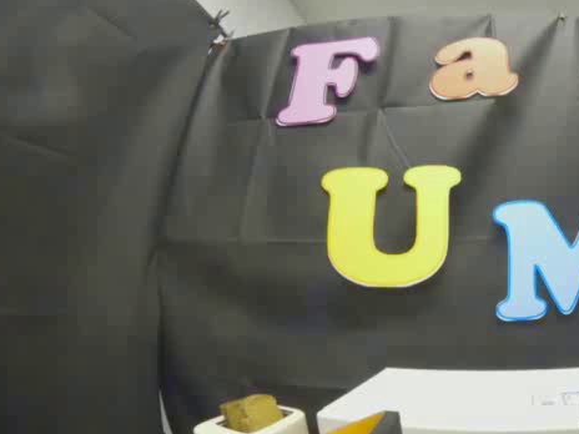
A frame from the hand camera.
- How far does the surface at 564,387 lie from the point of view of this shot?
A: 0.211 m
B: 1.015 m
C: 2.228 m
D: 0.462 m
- D
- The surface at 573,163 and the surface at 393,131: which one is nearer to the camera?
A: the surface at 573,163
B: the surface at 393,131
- A
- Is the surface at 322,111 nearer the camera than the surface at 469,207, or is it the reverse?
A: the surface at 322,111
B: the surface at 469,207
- B
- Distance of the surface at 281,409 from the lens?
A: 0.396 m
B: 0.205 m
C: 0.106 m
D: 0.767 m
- D
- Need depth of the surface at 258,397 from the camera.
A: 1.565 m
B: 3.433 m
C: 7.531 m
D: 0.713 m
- D
